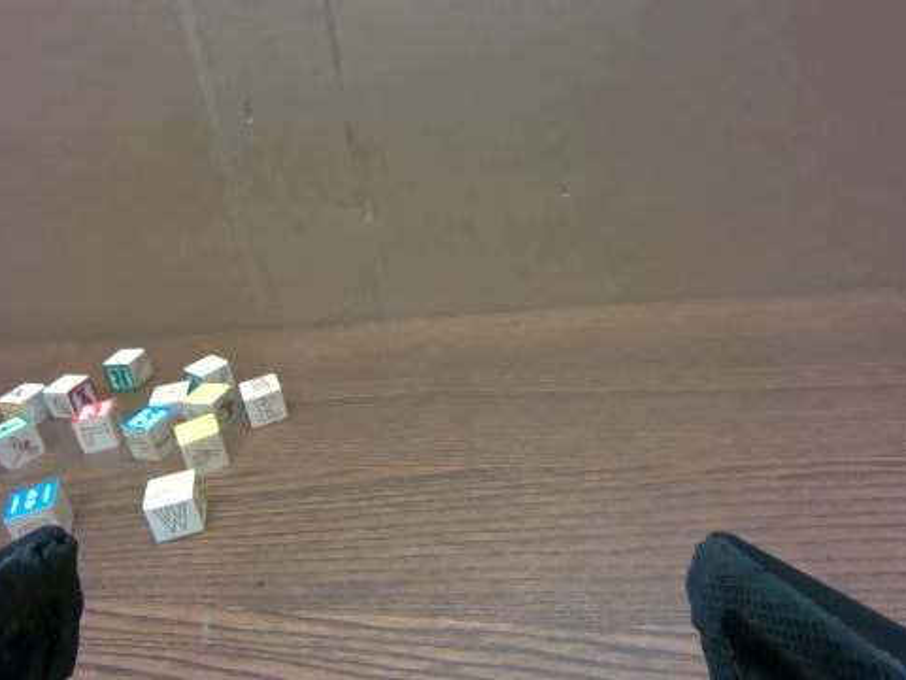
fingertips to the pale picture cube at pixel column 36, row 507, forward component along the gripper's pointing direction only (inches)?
9.5 inches
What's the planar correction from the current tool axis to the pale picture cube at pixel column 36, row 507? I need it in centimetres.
23.7 centimetres left and 19.3 centimetres down
